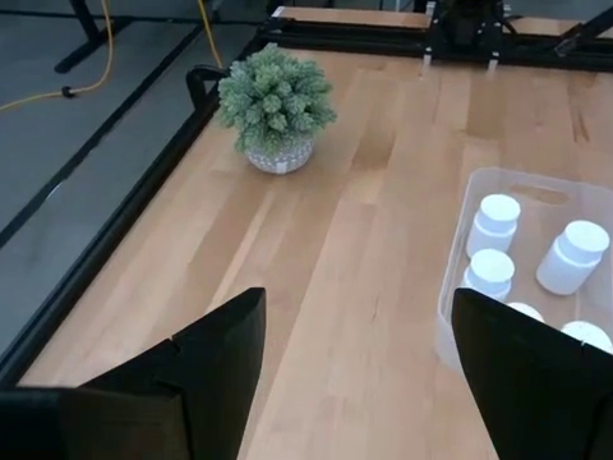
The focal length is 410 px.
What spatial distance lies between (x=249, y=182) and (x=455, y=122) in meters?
0.323

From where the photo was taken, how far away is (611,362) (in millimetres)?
65

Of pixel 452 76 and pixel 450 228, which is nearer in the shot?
pixel 450 228

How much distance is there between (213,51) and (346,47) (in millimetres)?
2422

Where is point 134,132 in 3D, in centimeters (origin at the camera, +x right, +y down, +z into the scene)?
(-97.2, -55.2, 233.5)

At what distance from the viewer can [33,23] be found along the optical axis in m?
3.532

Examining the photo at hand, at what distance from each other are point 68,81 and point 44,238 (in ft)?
4.945

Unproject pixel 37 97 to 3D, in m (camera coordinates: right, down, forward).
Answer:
(-1.754, -0.862, 2.681)

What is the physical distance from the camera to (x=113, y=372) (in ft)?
0.209

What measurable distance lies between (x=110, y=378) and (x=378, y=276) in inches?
16.08

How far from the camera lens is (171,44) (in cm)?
306.5

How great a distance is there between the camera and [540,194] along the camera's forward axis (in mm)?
513

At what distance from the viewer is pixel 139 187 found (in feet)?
1.819

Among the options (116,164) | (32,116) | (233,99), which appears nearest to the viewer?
(233,99)

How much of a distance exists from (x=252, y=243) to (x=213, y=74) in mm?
358

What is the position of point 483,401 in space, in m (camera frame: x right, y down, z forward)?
(0.038, 0.037, 0.088)

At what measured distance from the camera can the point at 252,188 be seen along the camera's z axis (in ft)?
1.850

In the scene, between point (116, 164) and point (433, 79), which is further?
point (116, 164)

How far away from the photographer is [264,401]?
37.7cm

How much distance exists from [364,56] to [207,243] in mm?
491

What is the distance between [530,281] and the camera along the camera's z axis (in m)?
0.435

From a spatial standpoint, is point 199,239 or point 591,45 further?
point 591,45

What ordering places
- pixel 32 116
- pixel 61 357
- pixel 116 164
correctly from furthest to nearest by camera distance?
pixel 32 116 → pixel 116 164 → pixel 61 357
